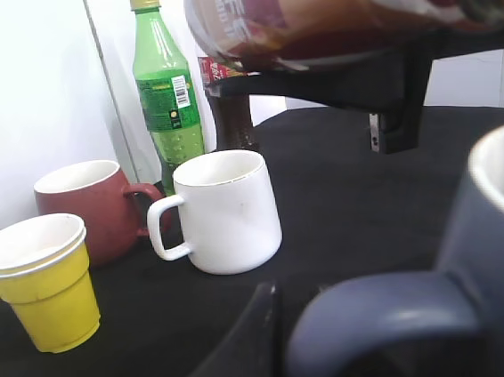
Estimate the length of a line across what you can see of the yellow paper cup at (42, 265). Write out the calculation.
True size ≈ 10.2 cm
Edges: (35, 217), (57, 352)
Size in the image = sqrt((57 - 35)^2 + (352 - 217)^2) = 137 px
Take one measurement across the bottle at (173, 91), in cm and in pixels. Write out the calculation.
True size ≈ 5.7 cm
Edges: (141, 99), (192, 87)
Size in the image = sqrt((192 - 141)^2 + (99 - 87)^2) = 52 px
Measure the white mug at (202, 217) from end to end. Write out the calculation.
True size ≈ 11.0 cm
Edges: (149, 229), (274, 202)
Size in the image = sqrt((274 - 149)^2 + (229 - 202)^2) = 128 px
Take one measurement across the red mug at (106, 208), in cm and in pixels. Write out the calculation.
True size ≈ 10.5 cm
Edges: (64, 167), (136, 238)
Size in the image = sqrt((136 - 64)^2 + (238 - 167)^2) = 101 px
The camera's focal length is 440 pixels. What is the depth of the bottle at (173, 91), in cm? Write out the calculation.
Depth = focal length * true size / size in the image = 440 * 5.7 / 52 = 48.2 cm
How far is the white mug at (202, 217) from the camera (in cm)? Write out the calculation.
Depth = focal length * true size / size in the image = 440 * 11.0 / 128 = 37.8 cm
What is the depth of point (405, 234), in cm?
40.0
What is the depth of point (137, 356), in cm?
30.3
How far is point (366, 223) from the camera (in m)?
0.43
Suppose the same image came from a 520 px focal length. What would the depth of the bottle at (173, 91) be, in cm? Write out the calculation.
Depth = focal length * true size / size in the image = 520 * 5.7 / 52 = 57.0 cm
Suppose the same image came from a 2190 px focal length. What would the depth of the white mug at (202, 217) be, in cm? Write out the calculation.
Depth = focal length * true size / size in the image = 2190 * 11.0 / 128 = 188.2 cm
